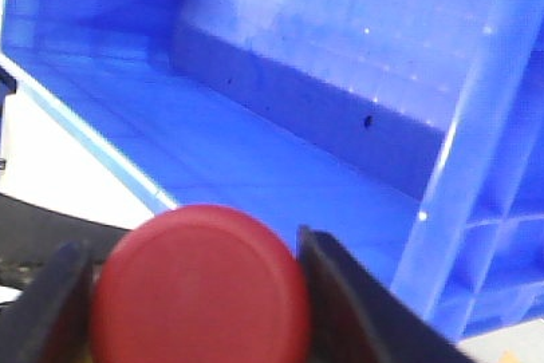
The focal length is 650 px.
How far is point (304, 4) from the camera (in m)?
0.478
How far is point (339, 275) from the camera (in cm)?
9.6
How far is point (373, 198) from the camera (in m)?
0.386
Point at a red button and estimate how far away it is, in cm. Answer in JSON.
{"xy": [201, 308], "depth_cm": 9.9}
